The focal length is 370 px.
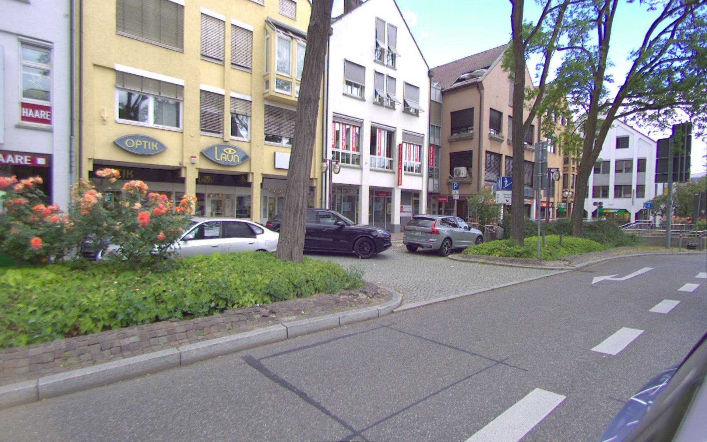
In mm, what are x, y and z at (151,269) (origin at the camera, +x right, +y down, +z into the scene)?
(-2845, 738, 5274)

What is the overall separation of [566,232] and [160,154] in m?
18.6

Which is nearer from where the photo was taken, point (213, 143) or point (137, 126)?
point (137, 126)

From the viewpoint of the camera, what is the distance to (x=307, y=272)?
6.31 m

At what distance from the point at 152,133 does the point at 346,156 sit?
1106 centimetres

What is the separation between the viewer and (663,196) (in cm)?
4203

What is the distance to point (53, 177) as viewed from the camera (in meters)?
13.2

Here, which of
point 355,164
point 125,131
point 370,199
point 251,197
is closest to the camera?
point 125,131

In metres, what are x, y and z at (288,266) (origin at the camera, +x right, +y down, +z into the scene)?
(-1.05, 0.83, 6.37)

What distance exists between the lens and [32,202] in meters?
5.43

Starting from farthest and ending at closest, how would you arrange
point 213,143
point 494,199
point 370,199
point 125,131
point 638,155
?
point 638,155 > point 370,199 > point 494,199 > point 213,143 > point 125,131

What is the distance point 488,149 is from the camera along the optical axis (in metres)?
29.0

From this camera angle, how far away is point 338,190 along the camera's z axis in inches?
1024

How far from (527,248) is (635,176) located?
49.3 meters

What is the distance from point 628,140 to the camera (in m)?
53.1

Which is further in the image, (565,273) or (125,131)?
(125,131)

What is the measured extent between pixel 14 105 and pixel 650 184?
6231 cm

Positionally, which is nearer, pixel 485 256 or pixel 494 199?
pixel 485 256

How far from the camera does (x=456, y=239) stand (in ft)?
51.0

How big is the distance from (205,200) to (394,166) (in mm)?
12586

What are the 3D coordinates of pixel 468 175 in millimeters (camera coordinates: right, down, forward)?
(9539, -3180, 29023)

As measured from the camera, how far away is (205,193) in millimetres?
19305

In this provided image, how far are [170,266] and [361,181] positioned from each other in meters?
18.7
